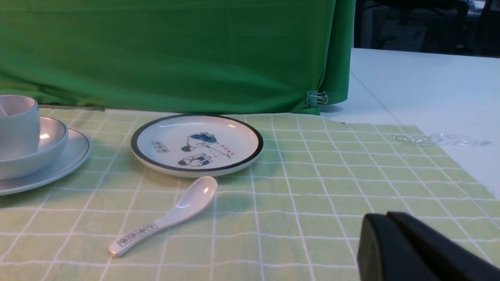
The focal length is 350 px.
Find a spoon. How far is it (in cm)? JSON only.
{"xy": [195, 200], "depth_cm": 40.8}
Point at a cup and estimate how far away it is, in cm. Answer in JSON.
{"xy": [20, 112], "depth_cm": 43.6}
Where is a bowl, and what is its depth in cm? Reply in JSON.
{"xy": [20, 167], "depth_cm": 39.0}
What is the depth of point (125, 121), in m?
0.615
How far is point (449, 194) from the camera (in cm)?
48.0
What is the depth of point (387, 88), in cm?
92.3
